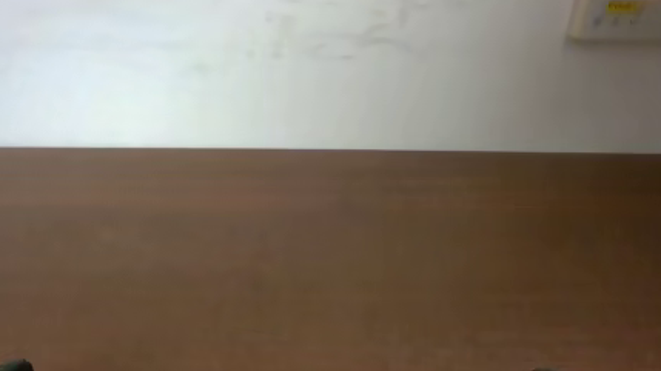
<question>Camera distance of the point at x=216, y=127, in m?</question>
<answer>The depth is 0.610 m.</answer>
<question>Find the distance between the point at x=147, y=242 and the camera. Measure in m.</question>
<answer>Somewhere near 0.427 m.</answer>
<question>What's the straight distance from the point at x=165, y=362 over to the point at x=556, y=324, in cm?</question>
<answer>roughly 27.5 cm</answer>
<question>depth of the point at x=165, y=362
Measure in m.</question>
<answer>Close to 0.308 m.</answer>
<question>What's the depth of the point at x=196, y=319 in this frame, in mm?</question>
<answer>Maybe 346 mm.</answer>
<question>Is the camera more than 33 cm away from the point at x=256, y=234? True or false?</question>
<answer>True.</answer>
